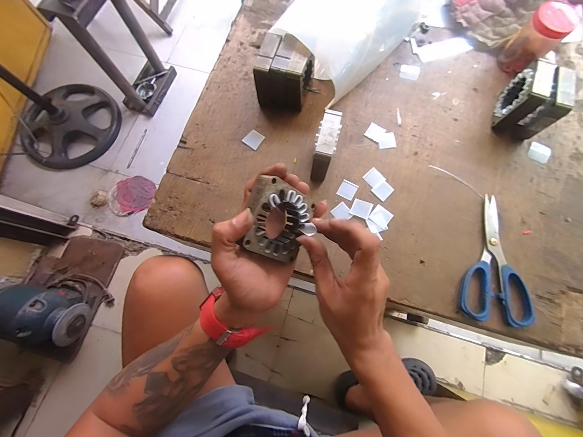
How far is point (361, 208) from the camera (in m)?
0.380
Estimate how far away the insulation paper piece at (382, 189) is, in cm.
38.9
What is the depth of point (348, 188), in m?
0.388
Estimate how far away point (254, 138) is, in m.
0.410
